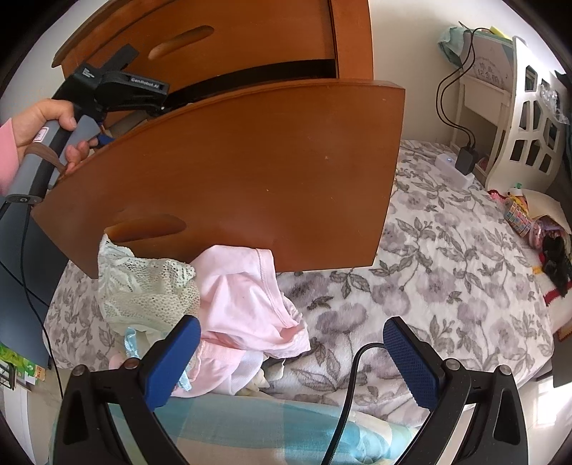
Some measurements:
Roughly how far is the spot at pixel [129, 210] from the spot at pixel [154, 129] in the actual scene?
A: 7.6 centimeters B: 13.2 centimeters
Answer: A: 7.6 centimeters
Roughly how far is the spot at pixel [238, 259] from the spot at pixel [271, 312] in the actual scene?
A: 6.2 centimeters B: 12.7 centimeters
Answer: A: 6.2 centimeters
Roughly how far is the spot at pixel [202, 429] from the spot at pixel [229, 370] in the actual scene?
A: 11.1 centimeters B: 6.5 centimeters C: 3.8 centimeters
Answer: B: 6.5 centimeters
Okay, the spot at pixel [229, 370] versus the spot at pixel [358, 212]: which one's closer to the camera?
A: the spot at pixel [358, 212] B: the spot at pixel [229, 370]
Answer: A: the spot at pixel [358, 212]
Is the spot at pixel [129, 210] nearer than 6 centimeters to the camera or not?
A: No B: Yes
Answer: A: No
